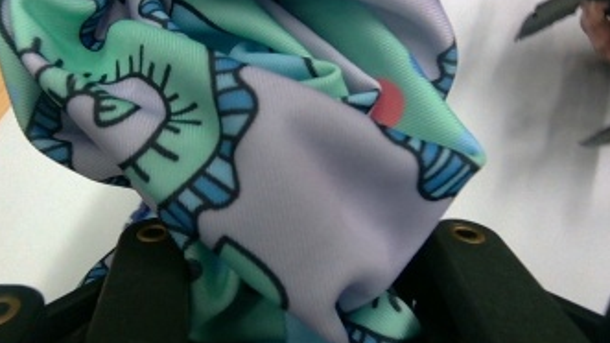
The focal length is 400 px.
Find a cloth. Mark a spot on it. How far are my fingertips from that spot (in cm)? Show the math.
Where the fingertips would meet: at (283, 183), depth: about 11.4 cm
Cloth: at (227, 65), depth: about 6.0 cm
Ahead = object depth - fingertip depth = 6.0 - 11.4 = -5.4 cm
Right of the fingertips: about -1.3 cm
Down from the fingertips: about -2.1 cm
Distance = sqrt(ahead^2 + right^2 + down^2) = sqrt((-5.4)^2 + (-1.3)^2 + (-2.1)^2) = 5.9 cm
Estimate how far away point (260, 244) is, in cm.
6.3
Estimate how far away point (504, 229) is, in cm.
29.3
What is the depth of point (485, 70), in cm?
34.5
